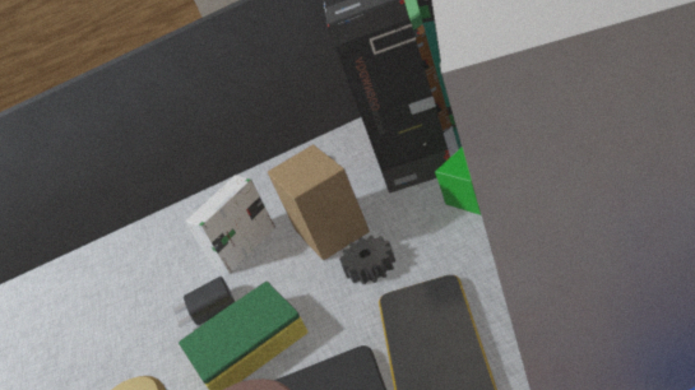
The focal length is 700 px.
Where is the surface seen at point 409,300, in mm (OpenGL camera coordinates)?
(54, -92, -614)

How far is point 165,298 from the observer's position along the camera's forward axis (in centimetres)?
74.1

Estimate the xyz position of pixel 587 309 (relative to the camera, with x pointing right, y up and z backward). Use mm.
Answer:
(127, -61, -384)

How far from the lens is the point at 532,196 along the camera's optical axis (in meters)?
0.341

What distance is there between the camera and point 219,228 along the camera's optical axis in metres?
0.718

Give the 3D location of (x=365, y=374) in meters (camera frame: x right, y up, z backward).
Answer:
(0.014, -0.145, -0.564)

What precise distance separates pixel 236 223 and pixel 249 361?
0.176 m

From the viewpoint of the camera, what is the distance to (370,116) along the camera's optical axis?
0.705m

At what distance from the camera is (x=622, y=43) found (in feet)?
0.963

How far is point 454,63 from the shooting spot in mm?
307

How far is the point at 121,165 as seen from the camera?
1.004m

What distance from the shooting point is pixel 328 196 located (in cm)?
67.7

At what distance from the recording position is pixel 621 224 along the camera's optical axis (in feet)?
1.145

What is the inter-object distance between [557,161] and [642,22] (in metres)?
0.069
